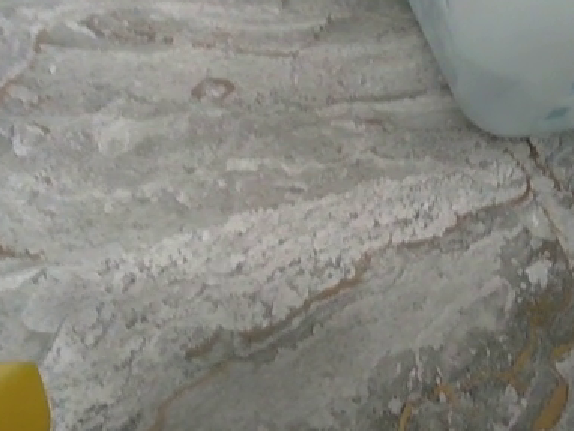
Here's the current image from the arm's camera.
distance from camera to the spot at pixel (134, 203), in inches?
7.0 in
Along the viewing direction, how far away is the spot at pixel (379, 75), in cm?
20.0 cm
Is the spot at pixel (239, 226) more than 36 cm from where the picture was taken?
No
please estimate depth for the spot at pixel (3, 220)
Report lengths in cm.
17.8 cm
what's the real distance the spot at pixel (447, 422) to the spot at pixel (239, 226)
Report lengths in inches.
3.0 in
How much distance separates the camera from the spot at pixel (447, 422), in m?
0.136 m
